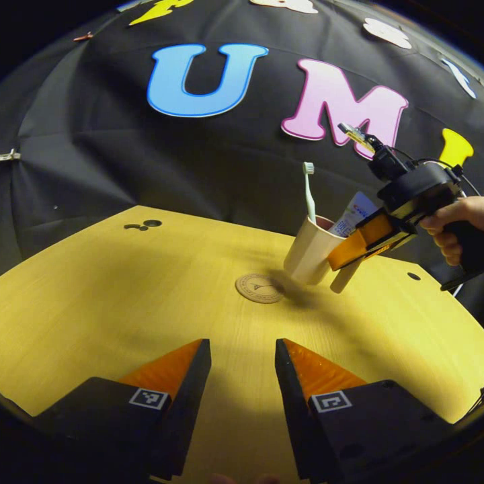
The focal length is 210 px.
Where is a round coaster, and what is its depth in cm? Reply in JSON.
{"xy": [259, 288], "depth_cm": 38.3}
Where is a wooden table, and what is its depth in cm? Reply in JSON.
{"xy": [120, 289], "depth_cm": 28.7}
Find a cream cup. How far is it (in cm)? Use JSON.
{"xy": [309, 252], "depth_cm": 31.7}
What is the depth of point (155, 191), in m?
0.62
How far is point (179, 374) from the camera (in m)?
0.10
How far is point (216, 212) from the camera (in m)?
0.66
